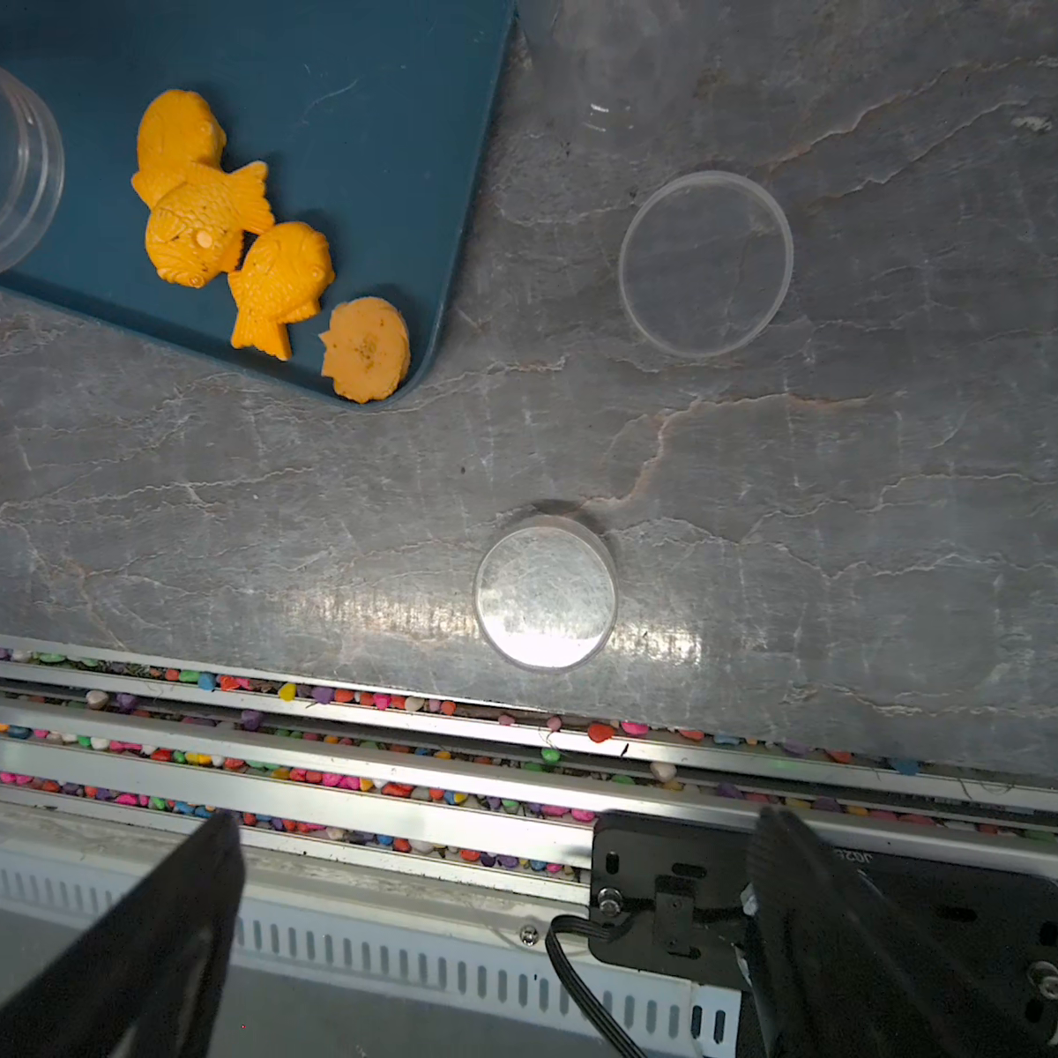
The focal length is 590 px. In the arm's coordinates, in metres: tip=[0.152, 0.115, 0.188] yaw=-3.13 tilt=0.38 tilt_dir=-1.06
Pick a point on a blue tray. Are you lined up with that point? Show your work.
Blue tray: pixel (361, 92)
Where the gripper would land: (575, 578)
Offset right in the image ≈ -0.097 m
Offset up in the image ≈ 0.196 m
Image right, in the arm's axes = (cos(yaw), sin(yaw)) = (cos(-3.13), sin(-3.13)) = (-1.000, -0.012)
Image up, in the arm's axes = (-sin(yaw), cos(yaw)) = (0.012, -1.000)
Move = offset right × image right + offset up × image up = -0.097 × (-1.000, -0.012) + 0.196 × (0.012, -1.000) = (0.099, -0.195) m
Goal = tip + move = (0.152, 0.115) + (0.099, -0.195) = (0.251, -0.080) m
Length of the move = √(0.099² + (-0.195)²) = 0.219 m
Lined up (within 0.02 m)? 0.219 ≥ 0.02, so no
